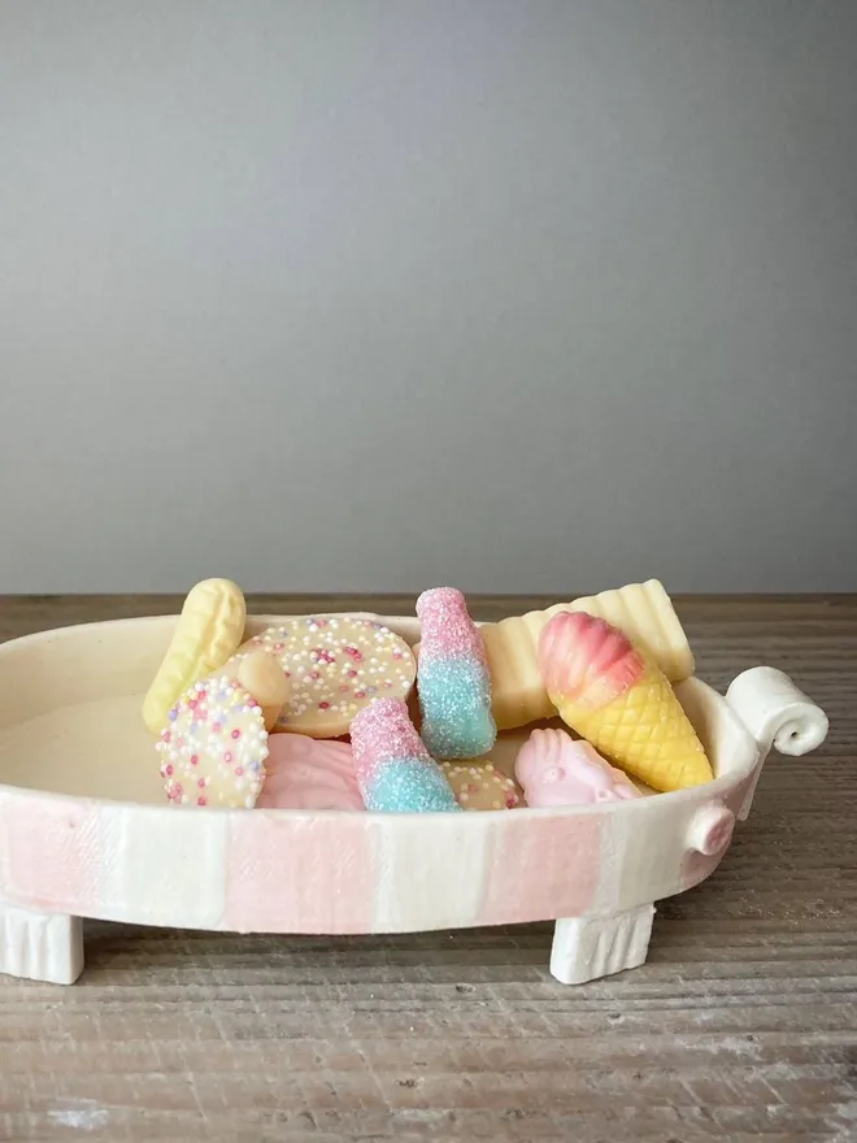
breadth of the white sprinkle candy at (x=214, y=747):
25 mm
the pastel candy at (x=334, y=669) measured length:
38 mm
Euclidean the yellow scalloped candy at (x=196, y=644)–the white sprinkle candy at (x=214, y=747):
36 mm
the yellow scalloped candy at (x=196, y=644) depth (from camera):
378 mm
